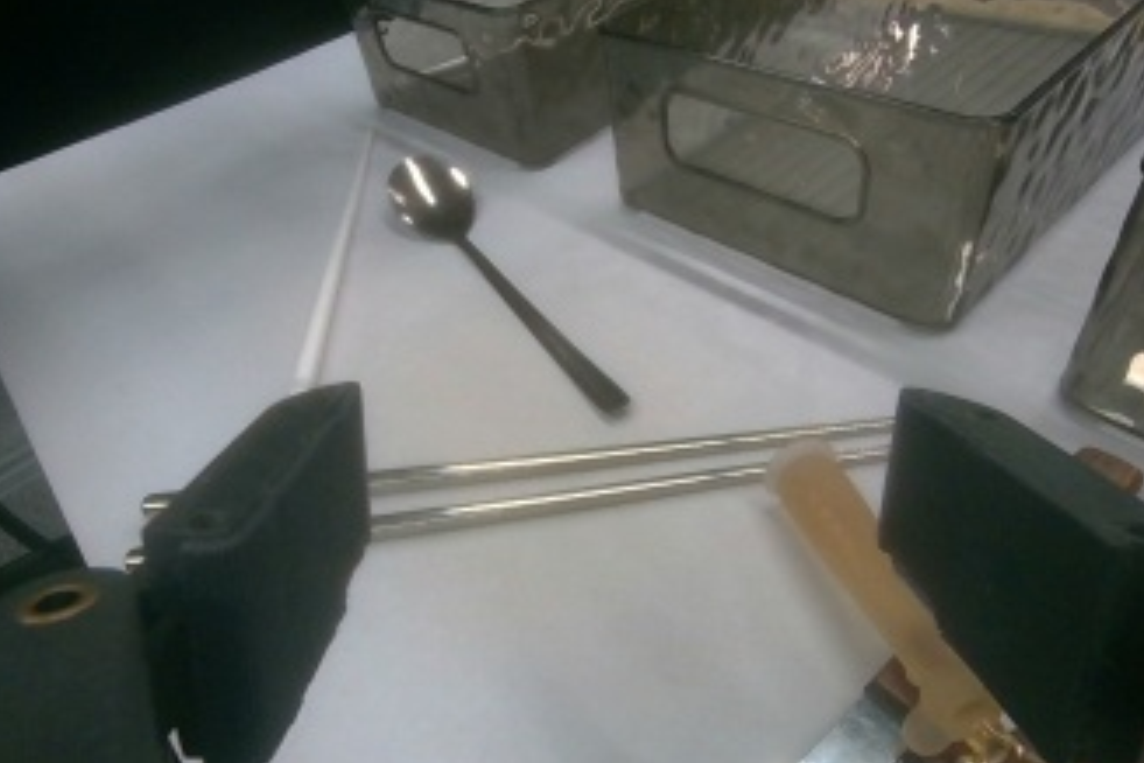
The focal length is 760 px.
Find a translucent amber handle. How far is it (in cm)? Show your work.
Pixel: (827, 509)
Endpoints: (777, 458), (961, 740)
Size in the image = √((961 − 777)² + (740 − 458)²) = 337 px
Real size ≈ 8.3 cm
Depth = focal length × real size ÷ size in the image = 760 × 8.3 ÷ 337 = 18.7 cm
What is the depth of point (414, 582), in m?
0.21
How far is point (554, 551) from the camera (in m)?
0.21
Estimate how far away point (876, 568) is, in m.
0.18
